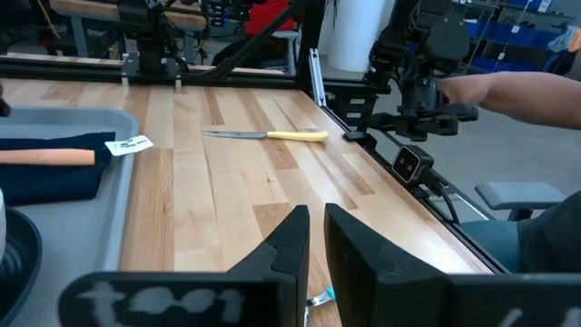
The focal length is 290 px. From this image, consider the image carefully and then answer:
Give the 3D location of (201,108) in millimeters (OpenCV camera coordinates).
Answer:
(-179, -115, 582)

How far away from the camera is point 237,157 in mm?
443

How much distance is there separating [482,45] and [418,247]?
5.576m

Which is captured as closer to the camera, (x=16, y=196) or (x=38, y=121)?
(x=16, y=196)

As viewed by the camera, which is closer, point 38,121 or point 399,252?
point 399,252

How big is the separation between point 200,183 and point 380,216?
9.19 inches

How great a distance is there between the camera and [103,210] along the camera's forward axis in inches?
12.08

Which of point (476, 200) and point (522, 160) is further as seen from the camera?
point (522, 160)

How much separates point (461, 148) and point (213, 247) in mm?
3052

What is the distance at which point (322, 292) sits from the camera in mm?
264

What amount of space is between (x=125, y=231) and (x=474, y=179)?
2579 mm

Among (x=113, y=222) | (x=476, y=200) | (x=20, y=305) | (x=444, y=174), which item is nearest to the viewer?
(x=20, y=305)

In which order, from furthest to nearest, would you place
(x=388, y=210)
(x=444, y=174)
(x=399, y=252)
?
(x=444, y=174) → (x=388, y=210) → (x=399, y=252)

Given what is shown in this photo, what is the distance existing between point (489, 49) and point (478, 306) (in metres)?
5.850

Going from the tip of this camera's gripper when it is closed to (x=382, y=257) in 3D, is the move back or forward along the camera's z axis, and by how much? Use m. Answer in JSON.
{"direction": "back", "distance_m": 0.043}

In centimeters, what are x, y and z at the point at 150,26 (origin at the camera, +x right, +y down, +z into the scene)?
(-28.0, -27.5, 57.4)

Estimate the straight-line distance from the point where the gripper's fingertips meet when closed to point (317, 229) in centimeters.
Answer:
23.3

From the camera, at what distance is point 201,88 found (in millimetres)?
680

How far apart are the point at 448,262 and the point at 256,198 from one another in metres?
0.231

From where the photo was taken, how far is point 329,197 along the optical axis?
392 mm

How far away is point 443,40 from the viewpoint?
404 mm

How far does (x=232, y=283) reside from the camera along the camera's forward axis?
0.035 meters

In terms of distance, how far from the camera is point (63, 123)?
0.438 m

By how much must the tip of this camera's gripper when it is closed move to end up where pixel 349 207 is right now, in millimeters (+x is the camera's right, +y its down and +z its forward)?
(64, 34, 271)

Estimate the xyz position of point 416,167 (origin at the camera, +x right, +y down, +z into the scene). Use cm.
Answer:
(17.7, 0.1, 41.8)

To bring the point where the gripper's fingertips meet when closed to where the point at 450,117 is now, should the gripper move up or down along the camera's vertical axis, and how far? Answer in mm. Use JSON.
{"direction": "up", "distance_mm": 90}

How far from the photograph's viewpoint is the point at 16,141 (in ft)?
1.149
